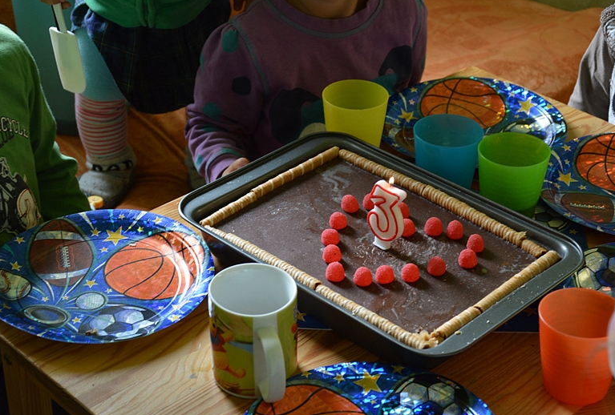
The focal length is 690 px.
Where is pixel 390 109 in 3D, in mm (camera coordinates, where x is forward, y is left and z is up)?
(1173, -142, 167)

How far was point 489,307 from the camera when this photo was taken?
713 mm

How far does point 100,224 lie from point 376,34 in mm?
624

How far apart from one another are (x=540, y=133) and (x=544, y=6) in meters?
1.63

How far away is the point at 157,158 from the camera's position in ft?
6.30

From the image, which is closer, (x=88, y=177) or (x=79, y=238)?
(x=79, y=238)

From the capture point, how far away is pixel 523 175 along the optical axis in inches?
34.3

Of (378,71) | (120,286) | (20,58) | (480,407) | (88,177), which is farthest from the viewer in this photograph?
(88,177)

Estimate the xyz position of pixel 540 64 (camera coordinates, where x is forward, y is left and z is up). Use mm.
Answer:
(2076, -705, 433)

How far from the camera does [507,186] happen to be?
0.89 meters

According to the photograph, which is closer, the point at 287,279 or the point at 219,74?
the point at 287,279

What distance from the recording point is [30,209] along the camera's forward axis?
3.38 ft

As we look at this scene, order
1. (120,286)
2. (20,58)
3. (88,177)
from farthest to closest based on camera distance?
1. (88,177)
2. (20,58)
3. (120,286)

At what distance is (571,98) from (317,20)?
78 cm

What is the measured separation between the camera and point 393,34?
1262 mm

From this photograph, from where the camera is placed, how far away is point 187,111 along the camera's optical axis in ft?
3.98

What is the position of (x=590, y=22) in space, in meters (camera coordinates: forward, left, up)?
(2.29, -0.94, 0.62)

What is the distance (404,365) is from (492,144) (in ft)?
1.27

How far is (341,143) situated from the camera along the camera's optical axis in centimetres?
98

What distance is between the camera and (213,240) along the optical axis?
82cm

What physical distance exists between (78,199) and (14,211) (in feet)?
0.52

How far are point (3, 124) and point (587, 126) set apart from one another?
908 mm

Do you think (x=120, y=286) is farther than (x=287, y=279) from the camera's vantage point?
Yes
